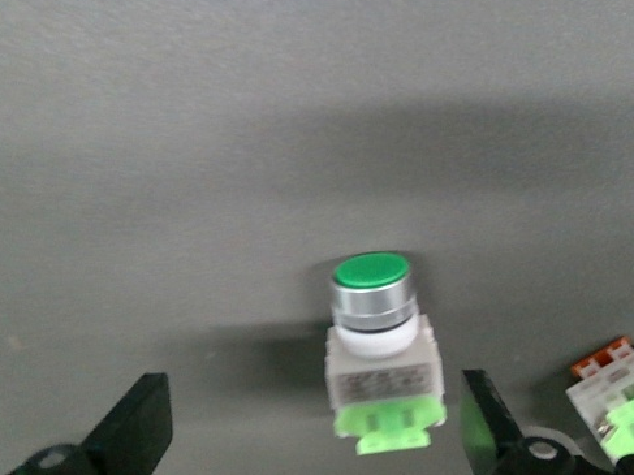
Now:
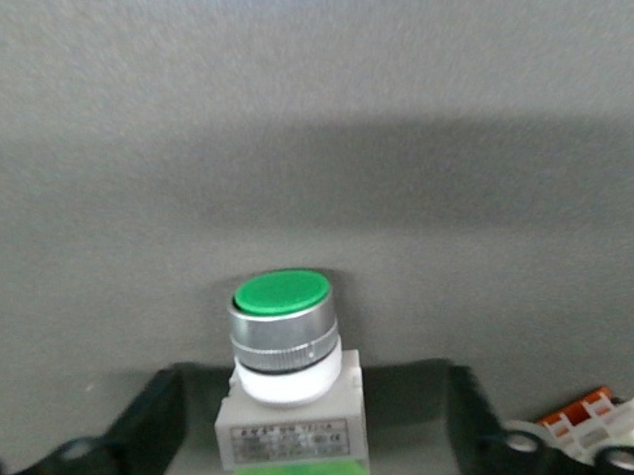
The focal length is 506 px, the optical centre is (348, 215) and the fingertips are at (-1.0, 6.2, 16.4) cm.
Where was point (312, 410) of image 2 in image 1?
[400, 360]
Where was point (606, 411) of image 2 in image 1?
[627, 355]
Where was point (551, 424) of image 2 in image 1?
[582, 368]
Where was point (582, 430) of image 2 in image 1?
[608, 370]
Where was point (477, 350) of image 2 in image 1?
[521, 309]
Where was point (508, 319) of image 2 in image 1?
[545, 285]
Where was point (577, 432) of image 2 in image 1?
[604, 372]
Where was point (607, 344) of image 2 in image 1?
[625, 301]
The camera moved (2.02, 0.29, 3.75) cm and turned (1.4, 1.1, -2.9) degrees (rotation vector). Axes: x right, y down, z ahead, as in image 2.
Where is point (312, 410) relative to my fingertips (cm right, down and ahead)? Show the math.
Same point in image 1: (400, 360)
Lens distortion: small
With the camera's turn undone = (400, 360) rotated by (-1.4, -1.1, 2.9) degrees = (383, 375)
Parallax in x = 383 - 312 = 71 px
Pixels from centre = 383 - 348 = 35 px
Depth = (focal length * move right - pixels from centre * move ahead) / parallax = (506 * 2.02 - 35 * 3.75) / 71 = (1022.12 - 131.25) / 71 = 890.87 / 71 = 12.5 cm
Right of the camera = (x - centre x) * depth / focal length = (312 - 348) * 12.5 / 506 = -0.9 cm
Down from the camera = (y - centre y) * depth / focal length = (410 - 215) * 12.5 / 506 = 4.8 cm
From the fingertips = (right, down, depth) - fingertips = (-0.9, 4.8, 12.5) - (-1.0, 6.2, 16.4) = (0.1, -1.4, -3.9) cm
Between the fingers? maybe
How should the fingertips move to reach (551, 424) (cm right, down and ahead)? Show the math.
Same point in image 1: (582, 368)
Lens distortion: small
With the camera's turn undone = (582, 368) rotated by (-1.4, -1.1, 2.9) degrees = (564, 392)
Parallax in y = 392 - 424 = -32 px
Pixels from centre = 392 - 215 = 177 px
Depth = (focal length * move down - pixels from centre * move ahead) / parallax = (506 * 0.29 - 177 * 3.75) / (-32) = (146.74 - 663.75) / (-32) = -517.01 / (-32) = 16.2 cm
Right of the camera = (x - centre x) * depth / focal length = (551 - 348) * 16.2 / 506 = 6.5 cm
Down from the camera = (y - centre y) * depth / focal length = (424 - 215) * 16.2 / 506 = 6.7 cm
From the fingertips = (right, down, depth) - fingertips = (6.5, 6.7, 16.2) - (-1.0, 6.2, 16.4) = (7.5, 0.5, -0.2) cm
Between the fingers? no
